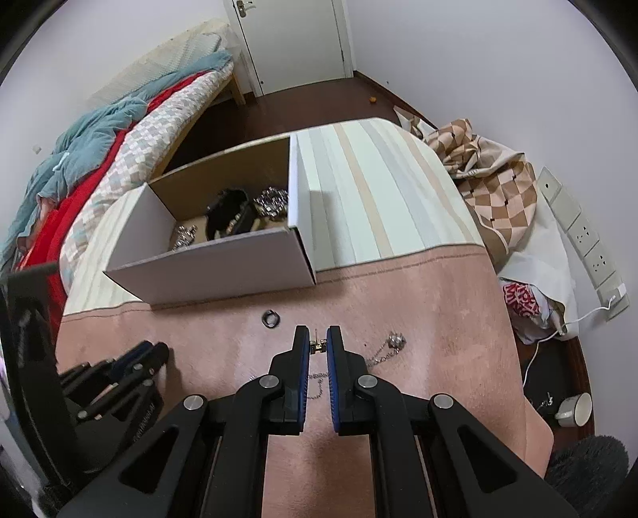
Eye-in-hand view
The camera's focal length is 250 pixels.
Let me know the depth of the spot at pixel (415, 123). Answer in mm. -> 688
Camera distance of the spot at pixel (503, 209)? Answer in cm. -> 47.5
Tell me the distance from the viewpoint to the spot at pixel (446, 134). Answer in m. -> 0.508
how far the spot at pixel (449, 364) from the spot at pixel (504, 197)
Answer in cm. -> 57.3
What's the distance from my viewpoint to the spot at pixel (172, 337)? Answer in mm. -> 188
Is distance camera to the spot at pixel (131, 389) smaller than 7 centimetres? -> No
